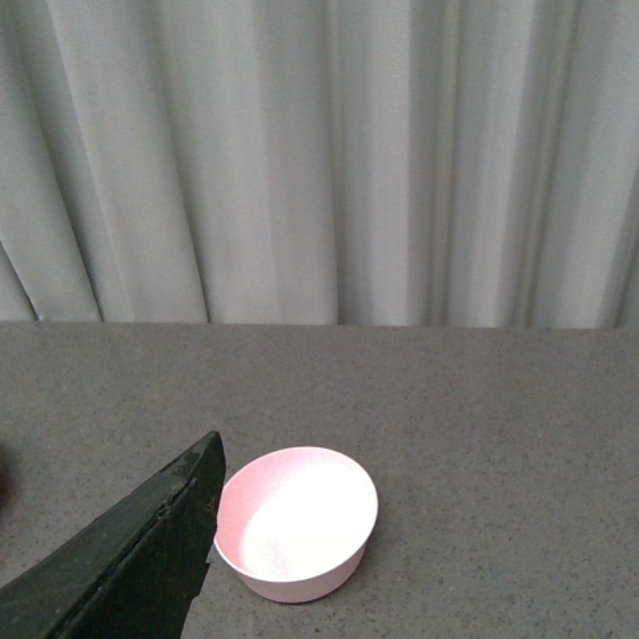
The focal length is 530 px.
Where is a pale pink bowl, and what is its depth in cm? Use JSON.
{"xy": [298, 509], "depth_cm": 44.6}
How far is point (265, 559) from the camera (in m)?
0.404
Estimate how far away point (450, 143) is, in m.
0.625
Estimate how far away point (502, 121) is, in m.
0.590
